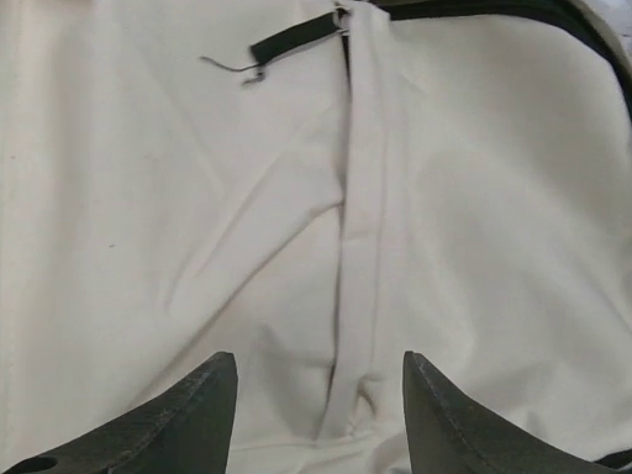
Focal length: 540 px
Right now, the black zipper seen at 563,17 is 10 inches from the gripper tips.
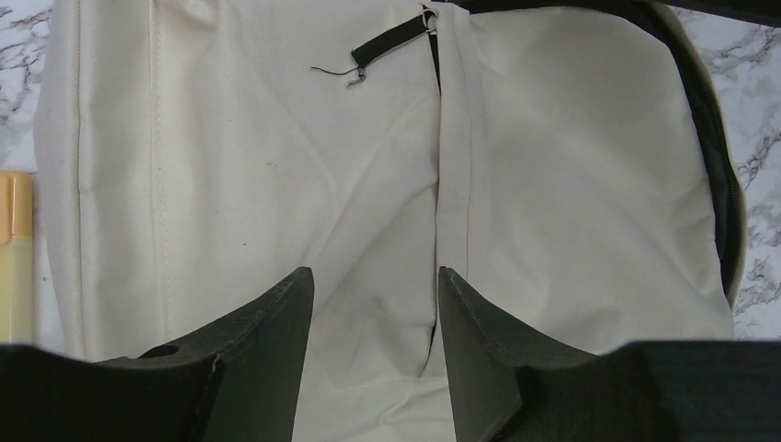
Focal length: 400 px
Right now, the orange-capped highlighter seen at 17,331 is 9 inches from the gripper tips.
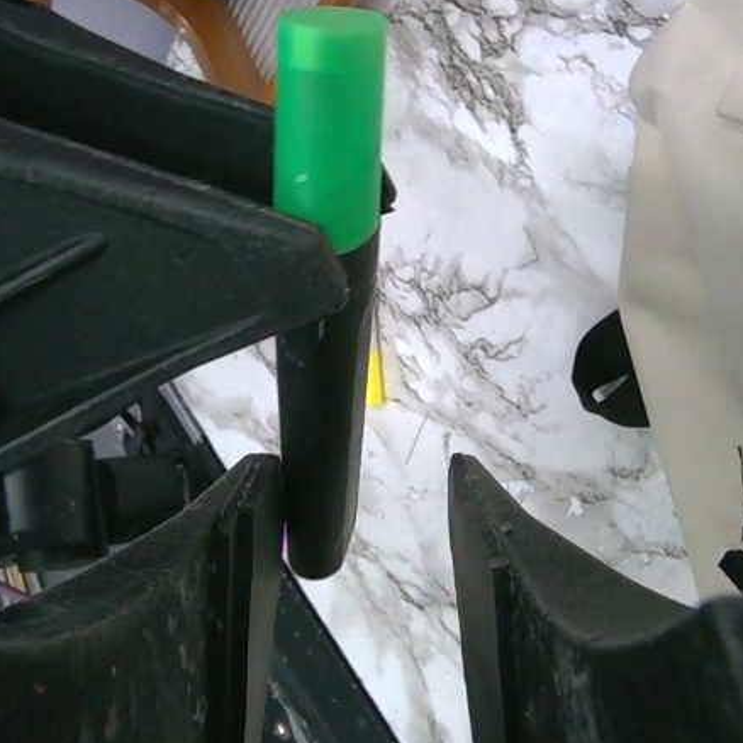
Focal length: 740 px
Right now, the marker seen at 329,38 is 3 inches from the gripper tips.
